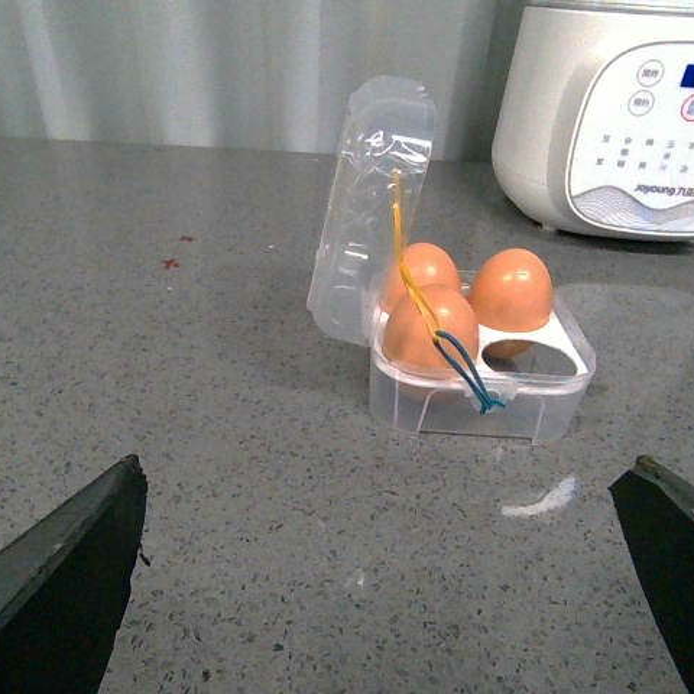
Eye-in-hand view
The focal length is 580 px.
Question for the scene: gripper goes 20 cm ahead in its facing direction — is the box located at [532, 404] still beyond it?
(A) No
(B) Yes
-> A
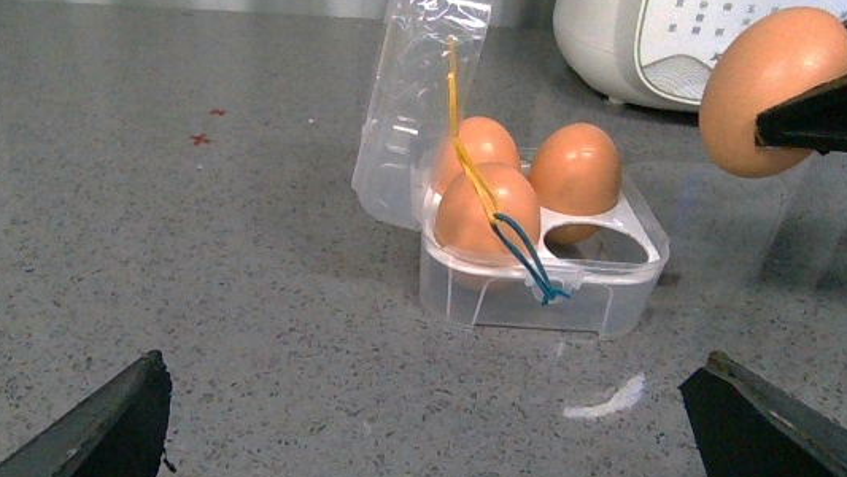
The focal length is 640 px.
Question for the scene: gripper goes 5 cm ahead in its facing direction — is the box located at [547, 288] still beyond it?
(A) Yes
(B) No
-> A
